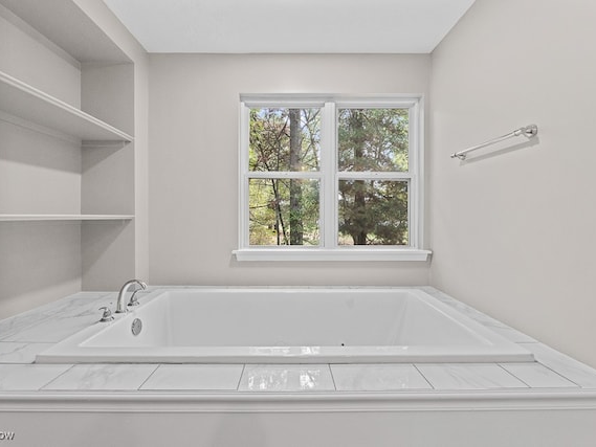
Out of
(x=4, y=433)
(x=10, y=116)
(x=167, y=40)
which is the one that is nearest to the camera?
(x=4, y=433)

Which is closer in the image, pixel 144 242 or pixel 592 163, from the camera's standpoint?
pixel 592 163

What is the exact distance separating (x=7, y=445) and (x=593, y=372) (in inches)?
72.8

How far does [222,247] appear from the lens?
261cm

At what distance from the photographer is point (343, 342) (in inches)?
91.3

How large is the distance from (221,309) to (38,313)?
3.18 ft

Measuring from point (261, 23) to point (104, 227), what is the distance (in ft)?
5.37

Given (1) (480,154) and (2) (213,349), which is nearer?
(2) (213,349)

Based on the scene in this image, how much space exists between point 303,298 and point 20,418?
5.01ft

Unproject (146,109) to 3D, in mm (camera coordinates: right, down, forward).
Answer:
(-1060, -795, 2564)

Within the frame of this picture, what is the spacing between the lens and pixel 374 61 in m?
2.61

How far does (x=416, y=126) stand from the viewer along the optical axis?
2722 mm

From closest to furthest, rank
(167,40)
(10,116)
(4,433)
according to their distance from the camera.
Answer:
(4,433)
(10,116)
(167,40)

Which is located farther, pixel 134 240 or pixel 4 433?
pixel 134 240

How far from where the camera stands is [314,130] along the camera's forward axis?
108 inches

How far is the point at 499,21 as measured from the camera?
1809 millimetres

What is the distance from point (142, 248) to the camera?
8.34 feet

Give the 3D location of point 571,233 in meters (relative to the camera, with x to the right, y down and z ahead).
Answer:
(0.98, 0.04, 1.35)

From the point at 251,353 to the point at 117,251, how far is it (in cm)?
156

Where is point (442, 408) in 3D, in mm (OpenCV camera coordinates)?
(429, 552, 1112)

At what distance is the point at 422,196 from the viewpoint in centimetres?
268

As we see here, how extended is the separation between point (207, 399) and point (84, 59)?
2295 mm

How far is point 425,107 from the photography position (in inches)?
104
